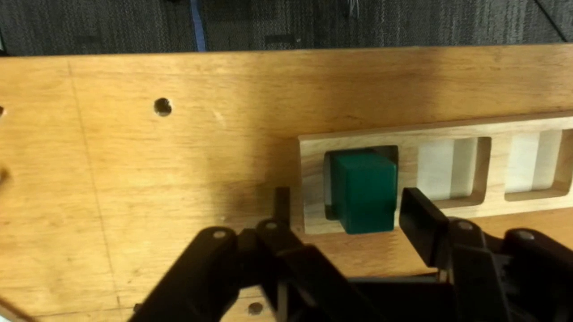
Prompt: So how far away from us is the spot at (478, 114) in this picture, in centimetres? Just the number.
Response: 18.2

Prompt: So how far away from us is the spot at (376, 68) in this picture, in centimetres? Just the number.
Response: 17.0

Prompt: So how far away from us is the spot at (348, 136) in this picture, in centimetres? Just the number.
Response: 16.8

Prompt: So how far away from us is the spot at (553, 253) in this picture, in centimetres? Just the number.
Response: 10.6

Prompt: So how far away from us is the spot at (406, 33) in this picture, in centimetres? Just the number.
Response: 101.6

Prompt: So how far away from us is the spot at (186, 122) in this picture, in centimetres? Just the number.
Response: 16.9

